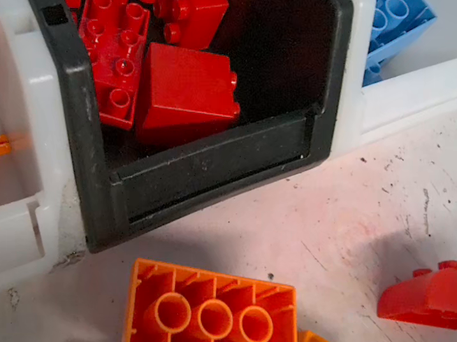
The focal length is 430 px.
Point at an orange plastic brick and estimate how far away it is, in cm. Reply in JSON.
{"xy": [207, 320], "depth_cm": 16.0}
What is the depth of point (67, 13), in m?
0.129
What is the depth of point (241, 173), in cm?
18.4
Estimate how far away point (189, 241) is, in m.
0.201
